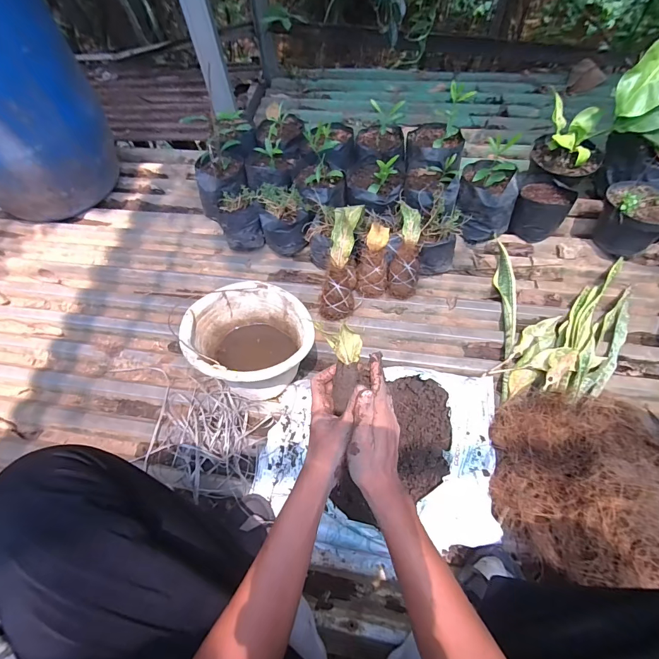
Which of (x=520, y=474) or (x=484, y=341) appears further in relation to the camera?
(x=484, y=341)

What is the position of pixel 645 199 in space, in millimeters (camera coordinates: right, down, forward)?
(769, -316, 884)

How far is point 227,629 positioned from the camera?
1.148 ft

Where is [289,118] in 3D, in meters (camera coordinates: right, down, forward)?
(-0.123, -0.647, 1.117)

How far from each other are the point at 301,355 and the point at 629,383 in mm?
693

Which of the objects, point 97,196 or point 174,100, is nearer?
point 97,196

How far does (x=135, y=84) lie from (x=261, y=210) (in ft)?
3.998

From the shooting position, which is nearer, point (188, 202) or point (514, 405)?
point (514, 405)

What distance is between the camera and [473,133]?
1.229 metres

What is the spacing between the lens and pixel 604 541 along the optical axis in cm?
52.5

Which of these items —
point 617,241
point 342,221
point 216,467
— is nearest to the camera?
point 216,467

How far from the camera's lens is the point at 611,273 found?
34.71 inches

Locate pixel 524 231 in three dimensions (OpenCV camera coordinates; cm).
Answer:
(53.8, -26.9, 100.1)

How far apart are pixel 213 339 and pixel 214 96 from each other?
81.3 centimetres

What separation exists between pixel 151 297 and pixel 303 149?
0.607 metres

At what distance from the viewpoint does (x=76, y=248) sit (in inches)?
43.21

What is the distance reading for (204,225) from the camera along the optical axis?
112.3 cm

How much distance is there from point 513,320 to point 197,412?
74.0 cm

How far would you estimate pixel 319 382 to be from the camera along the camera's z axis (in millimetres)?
494

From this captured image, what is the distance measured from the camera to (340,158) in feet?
3.339

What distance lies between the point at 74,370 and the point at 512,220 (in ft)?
3.979

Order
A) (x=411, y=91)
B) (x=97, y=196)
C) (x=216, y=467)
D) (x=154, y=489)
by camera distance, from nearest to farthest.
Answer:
(x=154, y=489), (x=216, y=467), (x=97, y=196), (x=411, y=91)

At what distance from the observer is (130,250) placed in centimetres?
108.6
